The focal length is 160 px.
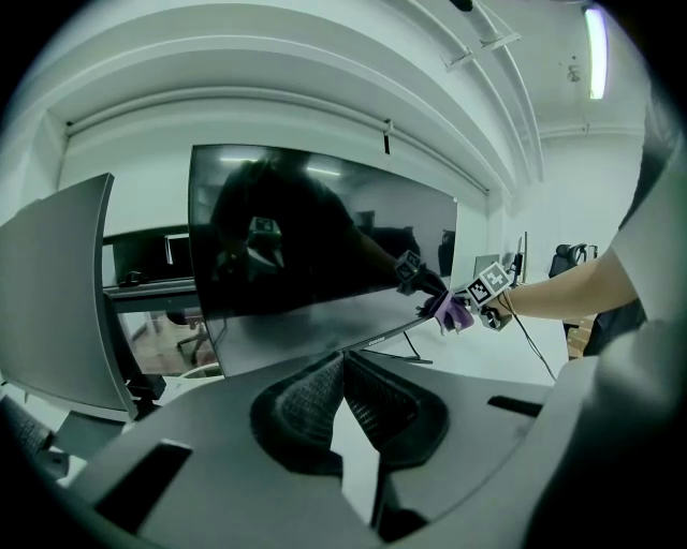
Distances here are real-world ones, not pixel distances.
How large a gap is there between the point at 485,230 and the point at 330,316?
7.769 ft

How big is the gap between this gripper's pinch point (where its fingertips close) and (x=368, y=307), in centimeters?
21.9

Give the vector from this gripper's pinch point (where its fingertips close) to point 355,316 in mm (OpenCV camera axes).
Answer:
(14, 36, 203)

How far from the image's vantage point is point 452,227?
43.6cm

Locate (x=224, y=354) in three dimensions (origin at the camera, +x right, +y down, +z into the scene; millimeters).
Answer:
(-192, 134, 210)

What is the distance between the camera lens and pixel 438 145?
2.963ft

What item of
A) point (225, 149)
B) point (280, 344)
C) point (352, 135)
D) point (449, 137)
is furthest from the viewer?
point (449, 137)

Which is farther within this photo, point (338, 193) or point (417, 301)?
point (417, 301)

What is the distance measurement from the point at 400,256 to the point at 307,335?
248 millimetres

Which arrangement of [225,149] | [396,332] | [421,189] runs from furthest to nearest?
[396,332] → [421,189] → [225,149]

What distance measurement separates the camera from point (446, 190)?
3.636ft

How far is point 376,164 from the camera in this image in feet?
2.53

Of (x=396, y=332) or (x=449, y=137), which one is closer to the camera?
(x=396, y=332)

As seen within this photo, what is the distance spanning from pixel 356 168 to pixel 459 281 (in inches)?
61.85

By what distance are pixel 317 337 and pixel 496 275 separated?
42.1 cm

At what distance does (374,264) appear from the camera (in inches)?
12.22

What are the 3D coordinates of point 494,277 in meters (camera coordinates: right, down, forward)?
(0.348, 0.013, 0.298)

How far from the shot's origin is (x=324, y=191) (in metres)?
0.24

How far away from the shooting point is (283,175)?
206 mm

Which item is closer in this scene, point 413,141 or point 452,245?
point 452,245

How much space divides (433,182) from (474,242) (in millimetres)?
967

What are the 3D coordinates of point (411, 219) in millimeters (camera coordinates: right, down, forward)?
(151, -119, 342)

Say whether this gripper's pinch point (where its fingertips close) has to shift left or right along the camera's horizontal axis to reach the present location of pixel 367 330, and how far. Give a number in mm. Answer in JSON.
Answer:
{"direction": "right", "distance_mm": 42}

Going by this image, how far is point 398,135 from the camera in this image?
802 mm

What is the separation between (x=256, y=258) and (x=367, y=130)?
3.128ft

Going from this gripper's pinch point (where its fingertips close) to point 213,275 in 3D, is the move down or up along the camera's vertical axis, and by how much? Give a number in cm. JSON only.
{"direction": "up", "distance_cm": 4.9}

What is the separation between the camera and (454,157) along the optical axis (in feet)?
3.33
